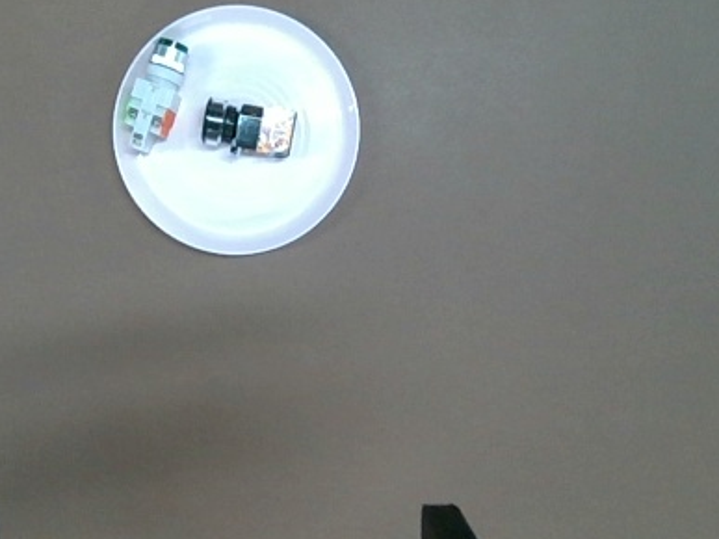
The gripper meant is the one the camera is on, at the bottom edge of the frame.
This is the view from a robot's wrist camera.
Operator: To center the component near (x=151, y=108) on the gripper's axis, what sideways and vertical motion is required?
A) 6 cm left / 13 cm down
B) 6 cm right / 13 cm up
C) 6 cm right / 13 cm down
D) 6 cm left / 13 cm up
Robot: D
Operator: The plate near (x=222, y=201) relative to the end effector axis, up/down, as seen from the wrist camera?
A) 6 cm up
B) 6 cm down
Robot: A
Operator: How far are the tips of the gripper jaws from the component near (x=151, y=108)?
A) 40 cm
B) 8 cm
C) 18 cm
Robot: A
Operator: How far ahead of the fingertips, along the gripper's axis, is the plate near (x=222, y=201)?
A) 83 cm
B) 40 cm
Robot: B
